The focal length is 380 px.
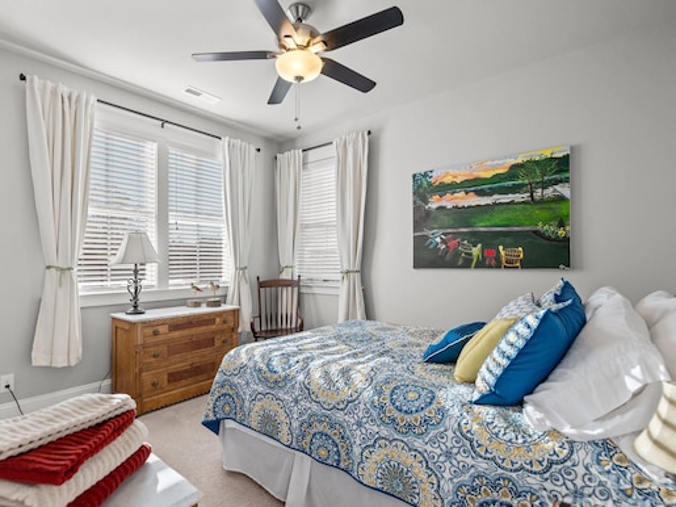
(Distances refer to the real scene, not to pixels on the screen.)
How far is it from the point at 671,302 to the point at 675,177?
146 cm

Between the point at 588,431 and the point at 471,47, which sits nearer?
the point at 588,431

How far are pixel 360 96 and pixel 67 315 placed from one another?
3.17 metres

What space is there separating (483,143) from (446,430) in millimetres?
2681

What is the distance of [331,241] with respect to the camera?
14.7 feet

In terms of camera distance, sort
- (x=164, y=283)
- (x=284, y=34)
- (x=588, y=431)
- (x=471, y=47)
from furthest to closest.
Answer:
1. (x=164, y=283)
2. (x=471, y=47)
3. (x=284, y=34)
4. (x=588, y=431)

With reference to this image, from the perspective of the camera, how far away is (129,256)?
119 inches

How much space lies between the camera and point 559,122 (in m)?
3.08

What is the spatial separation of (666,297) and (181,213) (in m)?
3.78

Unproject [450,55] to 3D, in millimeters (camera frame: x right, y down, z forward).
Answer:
(850, -1512, 3035)

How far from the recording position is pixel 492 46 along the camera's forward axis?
2.93 m

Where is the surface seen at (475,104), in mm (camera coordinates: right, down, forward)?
(1187, -1299, 3468)

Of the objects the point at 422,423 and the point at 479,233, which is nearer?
the point at 422,423

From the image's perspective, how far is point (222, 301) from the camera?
421 centimetres

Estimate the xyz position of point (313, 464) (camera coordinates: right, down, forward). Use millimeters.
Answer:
(-125, 1008, 1790)

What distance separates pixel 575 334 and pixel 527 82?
246 cm

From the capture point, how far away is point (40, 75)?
112 inches

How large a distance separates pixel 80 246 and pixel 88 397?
251 centimetres

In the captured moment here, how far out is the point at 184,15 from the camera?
7.95ft

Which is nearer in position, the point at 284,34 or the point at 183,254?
the point at 284,34

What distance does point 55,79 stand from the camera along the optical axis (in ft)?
9.60

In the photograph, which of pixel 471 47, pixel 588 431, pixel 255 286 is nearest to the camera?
pixel 588 431

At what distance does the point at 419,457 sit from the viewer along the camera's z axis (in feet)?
4.73
